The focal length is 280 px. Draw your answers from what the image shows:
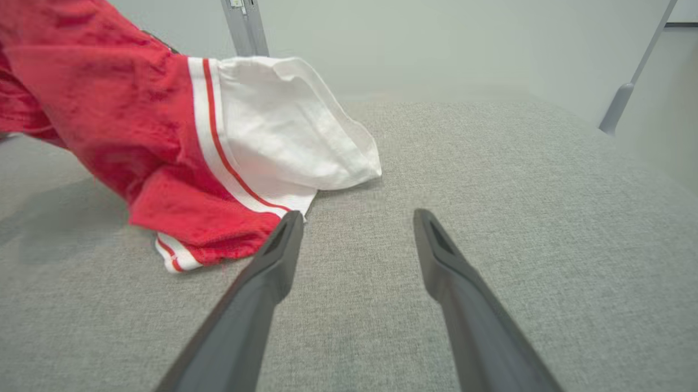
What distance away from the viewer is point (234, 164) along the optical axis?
0.619 feet

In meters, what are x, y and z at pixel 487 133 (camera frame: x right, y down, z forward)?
(0.150, -0.067, 0.298)

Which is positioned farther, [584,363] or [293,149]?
[293,149]

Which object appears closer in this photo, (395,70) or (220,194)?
(220,194)

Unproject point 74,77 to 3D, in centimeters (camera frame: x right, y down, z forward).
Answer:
(-15.5, -6.7, 14.7)

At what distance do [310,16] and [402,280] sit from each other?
643 mm

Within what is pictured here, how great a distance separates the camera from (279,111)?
19.0 centimetres

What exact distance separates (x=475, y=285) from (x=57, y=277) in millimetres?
266

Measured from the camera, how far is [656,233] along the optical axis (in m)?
0.191

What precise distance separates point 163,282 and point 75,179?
0.665 ft

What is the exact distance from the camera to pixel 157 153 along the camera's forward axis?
0.559ft

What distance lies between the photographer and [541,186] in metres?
0.231

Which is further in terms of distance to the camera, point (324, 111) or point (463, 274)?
point (324, 111)

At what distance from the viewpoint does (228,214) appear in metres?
0.190

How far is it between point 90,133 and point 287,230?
0.154 meters

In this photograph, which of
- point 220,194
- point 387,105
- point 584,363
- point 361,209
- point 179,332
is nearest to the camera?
point 584,363

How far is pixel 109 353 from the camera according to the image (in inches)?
5.88

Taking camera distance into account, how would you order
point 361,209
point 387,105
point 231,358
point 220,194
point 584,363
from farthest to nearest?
point 387,105
point 361,209
point 220,194
point 584,363
point 231,358

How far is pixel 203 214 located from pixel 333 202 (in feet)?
0.308

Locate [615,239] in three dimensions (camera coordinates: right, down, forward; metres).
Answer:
(0.187, 0.031, 0.188)

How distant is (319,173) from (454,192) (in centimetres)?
11.1

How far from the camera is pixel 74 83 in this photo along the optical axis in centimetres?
14.8

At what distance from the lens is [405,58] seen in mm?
679
